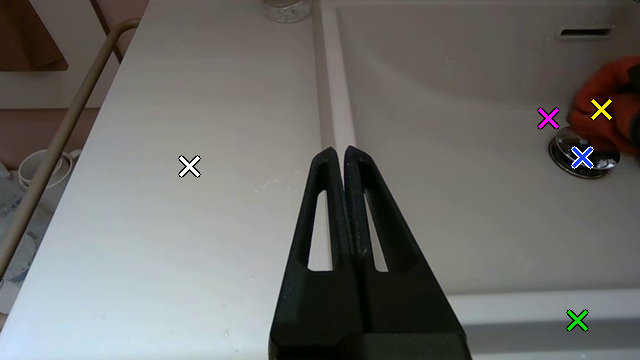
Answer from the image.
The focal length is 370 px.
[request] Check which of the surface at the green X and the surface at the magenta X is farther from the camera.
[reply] the surface at the magenta X
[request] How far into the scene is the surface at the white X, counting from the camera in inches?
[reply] about 12.4 inches
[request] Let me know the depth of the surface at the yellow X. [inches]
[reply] about 15.6 inches
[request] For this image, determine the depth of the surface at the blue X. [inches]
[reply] about 15.6 inches
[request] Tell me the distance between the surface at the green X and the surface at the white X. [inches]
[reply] about 11.4 inches
